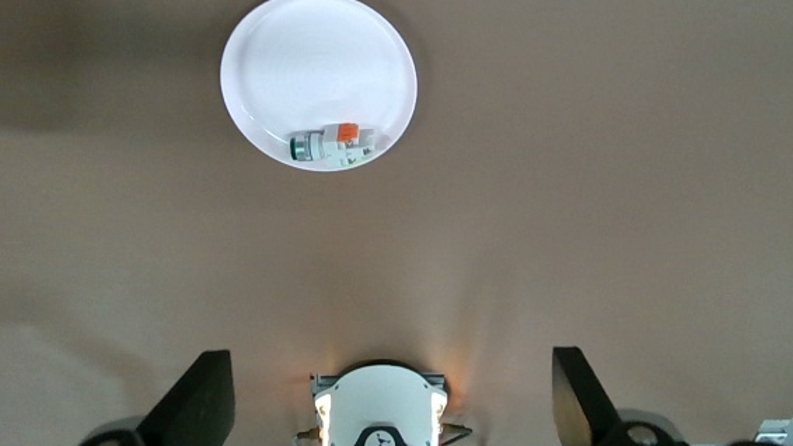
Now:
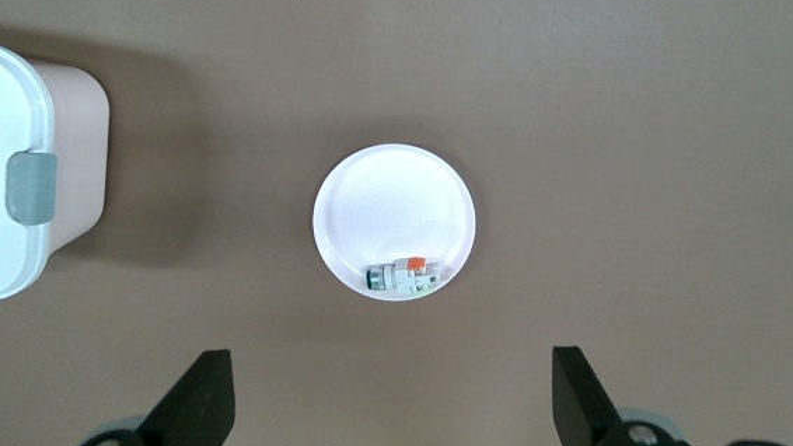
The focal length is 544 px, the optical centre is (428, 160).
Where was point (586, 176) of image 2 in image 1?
[549, 34]
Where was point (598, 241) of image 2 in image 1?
[555, 108]
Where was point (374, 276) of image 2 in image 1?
[299, 146]
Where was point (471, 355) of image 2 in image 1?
[409, 221]
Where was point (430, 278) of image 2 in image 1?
[364, 150]
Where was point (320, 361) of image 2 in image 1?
[245, 228]
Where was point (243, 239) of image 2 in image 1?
[136, 101]
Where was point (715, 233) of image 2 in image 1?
[681, 101]
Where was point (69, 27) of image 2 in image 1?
out of view
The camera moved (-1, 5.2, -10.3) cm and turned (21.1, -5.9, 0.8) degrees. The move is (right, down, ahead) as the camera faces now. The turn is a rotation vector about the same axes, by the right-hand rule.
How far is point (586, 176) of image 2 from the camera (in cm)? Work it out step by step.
Match in image 1: (549, 34)
Lens distortion: small
Without the rotation = (549, 34) rotated by (-21.1, 5.9, -0.8) degrees = (607, 234)
Parallax in y = 234 - 176 = 58 px
Pixels from centre = 234 - 160 = 74 px
Depth = (focal length · move down - pixels from centre · move ahead) / parallax = (544 · 5.2 - 74 · (-10.3)) / 58 = (2828.8 - (-762.2)) / 58 = 3591 / 58 = 61.9 cm
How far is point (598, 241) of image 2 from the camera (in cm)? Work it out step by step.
Match in image 1: (555, 108)
Lens distortion: small
Without the rotation = (555, 108) rotated by (-21.1, 5.9, -0.8) degrees = (622, 312)
Parallax in y = 312 - 241 = 71 px
Pixels from centre = 312 - 160 = 152 px
Depth = (focal length · move down - pixels from centre · move ahead) / parallax = (544 · 5.2 - 152 · (-10.3)) / 71 = (2828.8 - (-1565.6)) / 71 = 4394.4 / 71 = 61.9 cm
